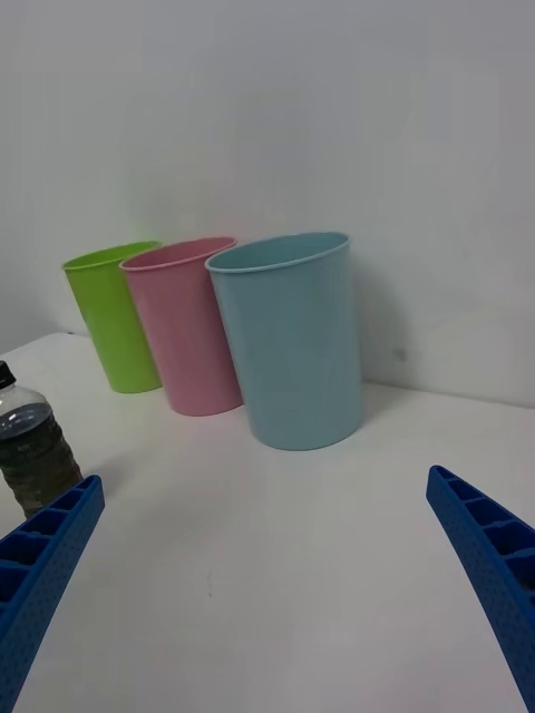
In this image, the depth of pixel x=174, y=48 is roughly 585 mm.
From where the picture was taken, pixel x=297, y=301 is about 435 mm away.
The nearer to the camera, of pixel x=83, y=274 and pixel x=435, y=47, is pixel x=435, y=47.
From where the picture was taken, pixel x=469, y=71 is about 411 mm away.
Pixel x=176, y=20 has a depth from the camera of 565 mm.
